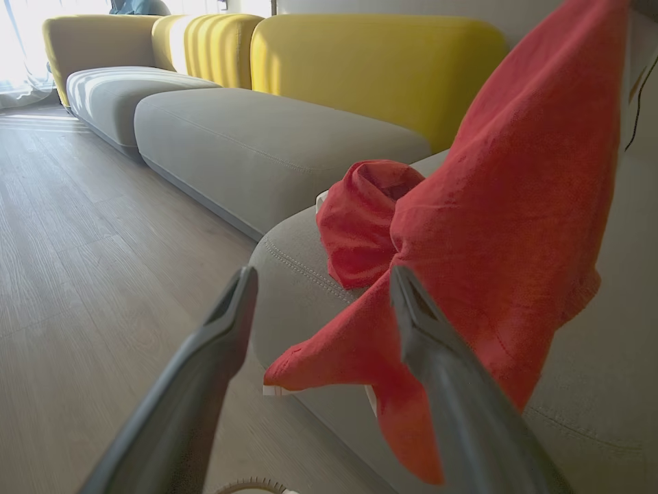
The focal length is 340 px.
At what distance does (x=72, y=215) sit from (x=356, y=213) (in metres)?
1.26

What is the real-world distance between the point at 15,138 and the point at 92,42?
0.78 metres

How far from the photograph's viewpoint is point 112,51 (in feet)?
7.09

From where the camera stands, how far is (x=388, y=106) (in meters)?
1.18

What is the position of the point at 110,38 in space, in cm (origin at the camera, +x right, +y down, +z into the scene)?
(-144.3, -138.0, 212.7)

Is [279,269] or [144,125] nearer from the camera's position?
[279,269]

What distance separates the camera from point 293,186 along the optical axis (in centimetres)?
84.0

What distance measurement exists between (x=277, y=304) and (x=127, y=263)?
2.344ft

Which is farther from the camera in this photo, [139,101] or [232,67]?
[232,67]

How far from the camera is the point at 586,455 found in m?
0.30

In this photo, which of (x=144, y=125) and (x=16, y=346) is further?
(x=144, y=125)

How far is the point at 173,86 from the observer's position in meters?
1.55

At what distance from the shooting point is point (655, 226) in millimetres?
626

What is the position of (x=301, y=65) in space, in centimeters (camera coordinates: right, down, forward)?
(-11.8, -76.4, 138.0)

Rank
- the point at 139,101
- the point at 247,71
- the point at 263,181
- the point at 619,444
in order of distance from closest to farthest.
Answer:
the point at 619,444
the point at 263,181
the point at 139,101
the point at 247,71

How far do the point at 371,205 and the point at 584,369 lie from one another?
0.28m

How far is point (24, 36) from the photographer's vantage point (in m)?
2.50

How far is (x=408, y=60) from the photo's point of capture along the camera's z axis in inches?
43.01

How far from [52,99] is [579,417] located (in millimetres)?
3918

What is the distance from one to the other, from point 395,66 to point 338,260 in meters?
0.97

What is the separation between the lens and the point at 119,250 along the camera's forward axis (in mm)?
1046

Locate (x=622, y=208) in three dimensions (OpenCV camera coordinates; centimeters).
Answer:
(59.7, -7.9, 65.7)

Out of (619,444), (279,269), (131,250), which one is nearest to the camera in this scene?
(619,444)
